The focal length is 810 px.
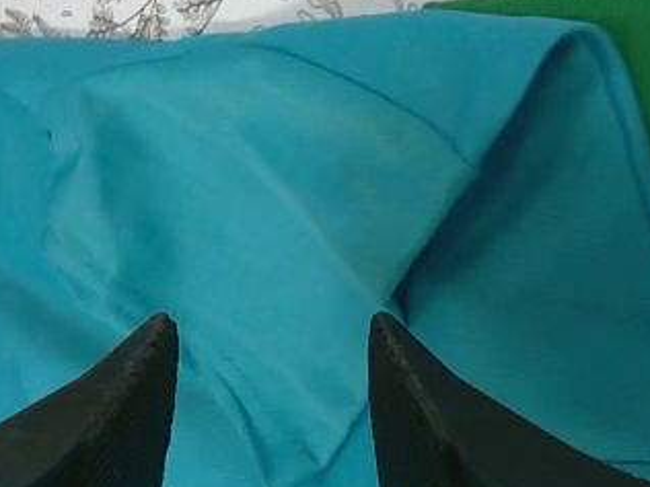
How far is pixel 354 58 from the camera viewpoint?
0.627 feet

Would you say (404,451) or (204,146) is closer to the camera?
(404,451)

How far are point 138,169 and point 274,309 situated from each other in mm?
60

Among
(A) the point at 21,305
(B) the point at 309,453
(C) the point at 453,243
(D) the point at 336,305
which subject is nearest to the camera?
(C) the point at 453,243

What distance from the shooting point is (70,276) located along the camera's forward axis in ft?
0.861

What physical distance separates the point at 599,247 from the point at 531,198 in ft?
0.055

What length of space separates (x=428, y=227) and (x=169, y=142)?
0.087 metres

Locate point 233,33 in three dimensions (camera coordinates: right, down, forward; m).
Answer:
(-0.025, -0.057, 0.217)

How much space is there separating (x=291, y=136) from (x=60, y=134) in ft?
0.311

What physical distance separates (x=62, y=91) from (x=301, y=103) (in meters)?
0.097

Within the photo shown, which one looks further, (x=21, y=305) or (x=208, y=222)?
(x=21, y=305)

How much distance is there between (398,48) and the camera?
0.183 m

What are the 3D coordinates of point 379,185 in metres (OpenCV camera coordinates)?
(0.013, -0.014, 0.191)

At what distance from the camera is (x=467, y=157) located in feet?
0.571

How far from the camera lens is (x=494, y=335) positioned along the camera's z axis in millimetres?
183

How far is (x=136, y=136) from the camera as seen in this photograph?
236 mm

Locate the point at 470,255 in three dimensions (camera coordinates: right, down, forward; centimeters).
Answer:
(3.2, 0.3, 18.2)

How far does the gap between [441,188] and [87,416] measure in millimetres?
106

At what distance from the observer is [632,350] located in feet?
0.541

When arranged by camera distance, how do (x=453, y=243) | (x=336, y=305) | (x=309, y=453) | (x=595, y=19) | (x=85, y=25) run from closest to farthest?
(x=595, y=19) → (x=453, y=243) → (x=336, y=305) → (x=309, y=453) → (x=85, y=25)

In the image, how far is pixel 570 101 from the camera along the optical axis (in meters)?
0.160

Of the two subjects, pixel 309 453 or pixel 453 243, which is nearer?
pixel 453 243

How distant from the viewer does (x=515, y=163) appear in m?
0.171
